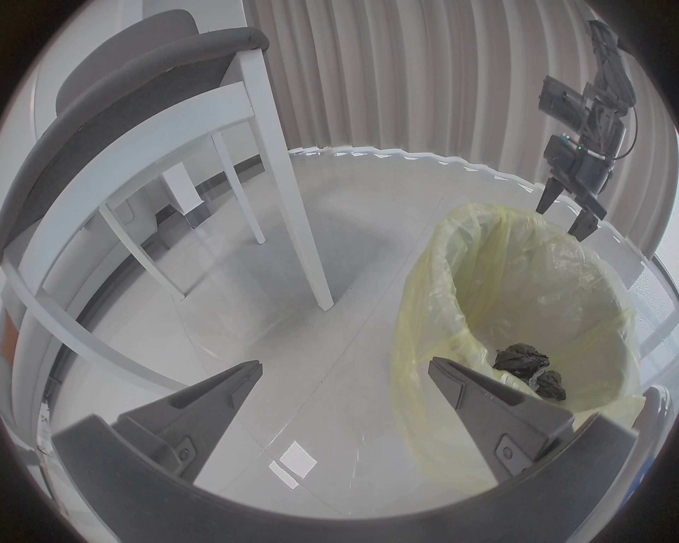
(1) How far is the surface at (203,260) from me, looking through this camera?
Solution: 633 mm.
(2) How far is the surface at (400,162) from me, looking through this camera?
Solution: 1037 mm.
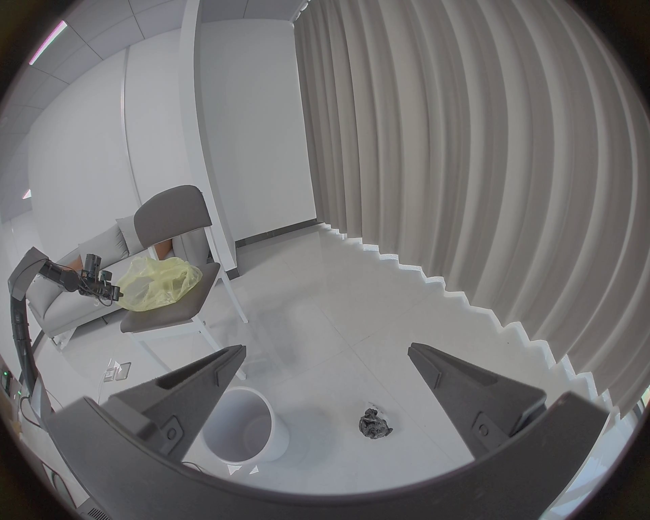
(3) How far is the surface at (243,268) from me, looking through this camera?
Solution: 1596 mm.
(4) How far is the surface at (347,389) from me, looking through this camera?
Solution: 596 mm.
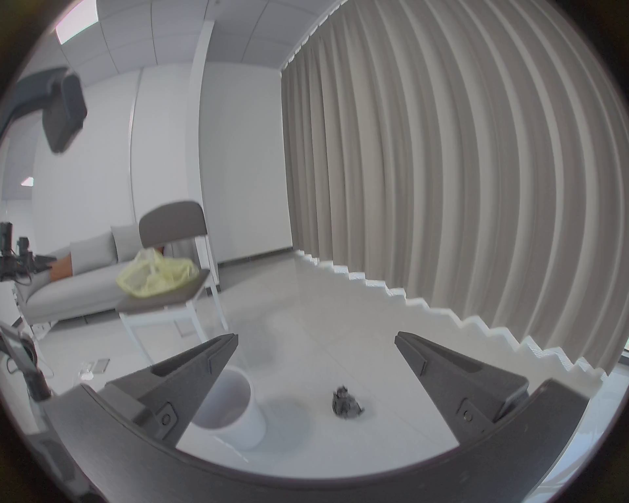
(5) How far is the surface at (293,262) from me, looking through this camera?
Solution: 2301 mm.
(6) How far is the surface at (178,123) from me, looking through this camera?
Solution: 1173 mm.
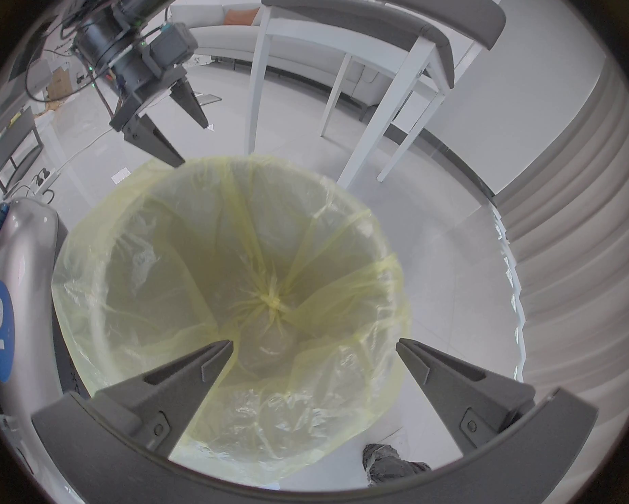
(7) How far is the surface at (264,183) from me, looking through this camera?
Solution: 163 mm.
(8) How far is the surface at (257,195) from me, looking through this camera?
Solution: 173 mm.
